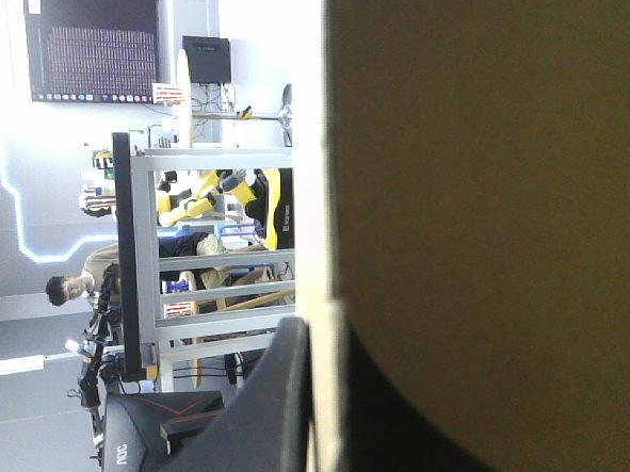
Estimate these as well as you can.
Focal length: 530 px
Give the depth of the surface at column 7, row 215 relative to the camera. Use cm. about 532.6 cm
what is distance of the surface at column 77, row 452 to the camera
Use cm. about 404.0 cm
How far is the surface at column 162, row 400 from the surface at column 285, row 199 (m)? about 2.389 m
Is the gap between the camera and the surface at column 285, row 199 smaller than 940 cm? yes
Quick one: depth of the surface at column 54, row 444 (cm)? about 410.0 cm
